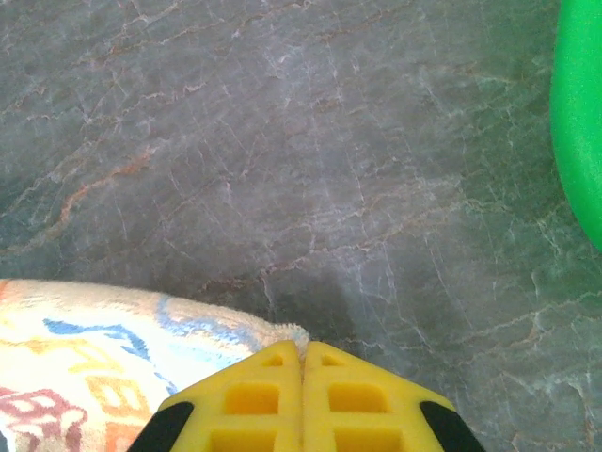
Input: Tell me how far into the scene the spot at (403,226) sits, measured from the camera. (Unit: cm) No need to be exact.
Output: About 19 centimetres.
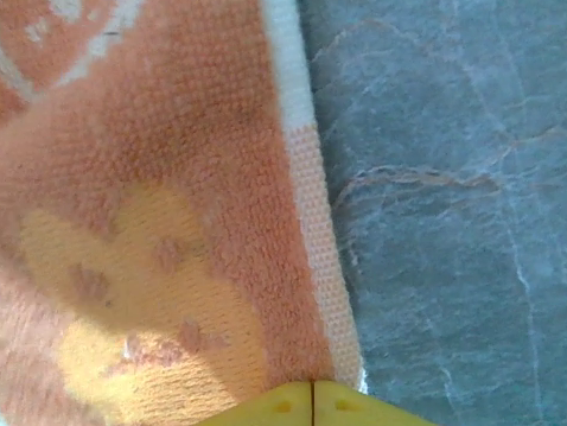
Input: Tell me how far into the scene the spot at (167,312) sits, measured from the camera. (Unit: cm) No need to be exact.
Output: About 9 centimetres.
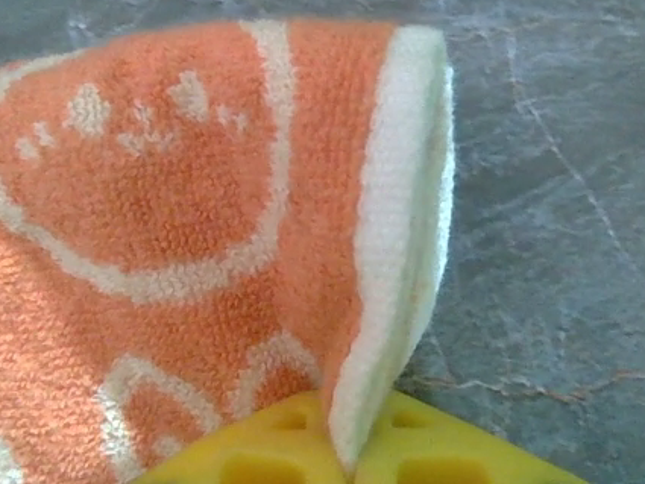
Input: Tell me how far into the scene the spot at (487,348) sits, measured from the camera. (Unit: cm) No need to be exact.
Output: About 9 centimetres.
